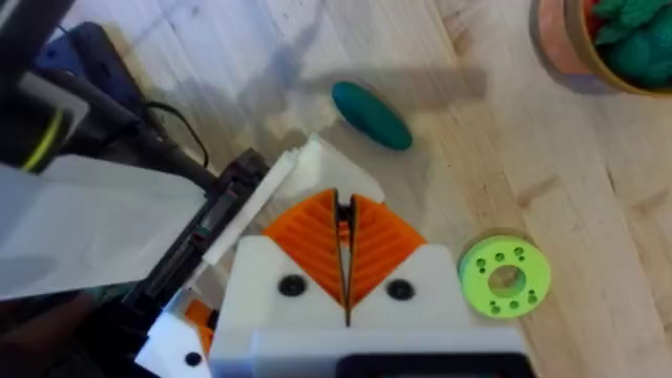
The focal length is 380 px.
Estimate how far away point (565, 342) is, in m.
0.429
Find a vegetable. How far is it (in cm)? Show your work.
Pixel: (371, 116)
Edges: (332, 86), (410, 145)
Apparent size = sqrt((410 - 332)^2 + (145 - 86)^2) = 98 px
Real size: about 9.1 cm
Distance from the camera = focal length * real size / apparent size = 380 * 9.1 / 98 = 35.3 cm
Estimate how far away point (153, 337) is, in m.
0.234
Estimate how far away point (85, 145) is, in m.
0.193
